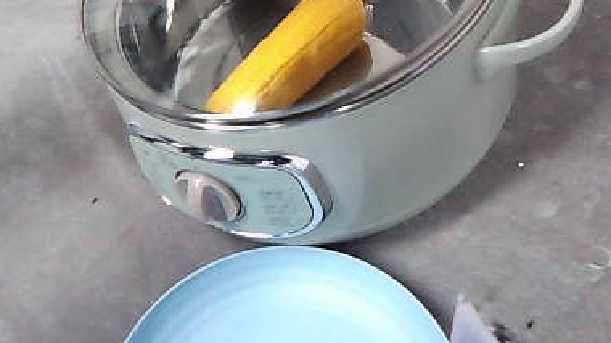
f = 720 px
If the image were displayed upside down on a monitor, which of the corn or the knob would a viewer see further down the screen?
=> the corn
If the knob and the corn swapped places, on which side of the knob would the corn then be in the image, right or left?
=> left
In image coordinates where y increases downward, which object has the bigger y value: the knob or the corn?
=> the knob
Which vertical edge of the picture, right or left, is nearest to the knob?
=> left
